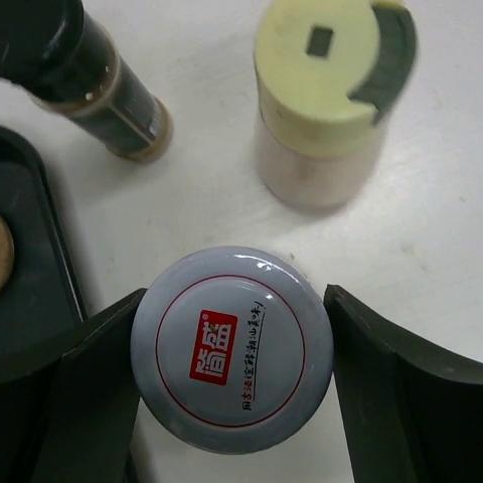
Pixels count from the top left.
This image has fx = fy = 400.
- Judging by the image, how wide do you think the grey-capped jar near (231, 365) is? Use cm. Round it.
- 6 cm
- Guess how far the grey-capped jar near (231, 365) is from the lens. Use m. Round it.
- 0.12 m
